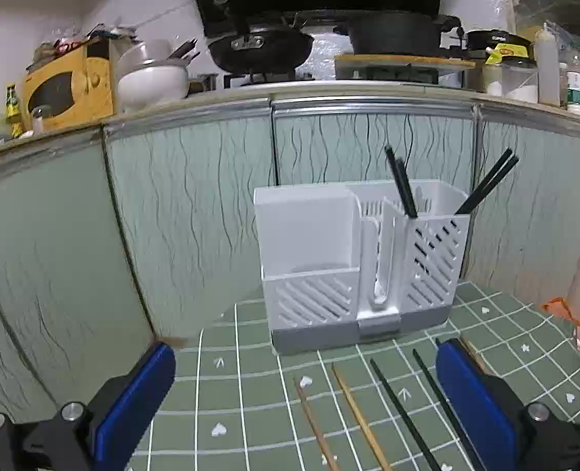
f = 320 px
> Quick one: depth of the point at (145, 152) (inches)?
Roughly 27.9 inches.
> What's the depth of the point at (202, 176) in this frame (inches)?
About 28.2 inches.
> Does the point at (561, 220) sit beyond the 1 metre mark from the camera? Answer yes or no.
No.
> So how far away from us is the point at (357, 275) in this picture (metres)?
About 0.333 metres.
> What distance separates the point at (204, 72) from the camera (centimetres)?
About 114.6 centimetres.
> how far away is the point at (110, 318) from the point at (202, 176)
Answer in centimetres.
Just about 45.3 centimetres.
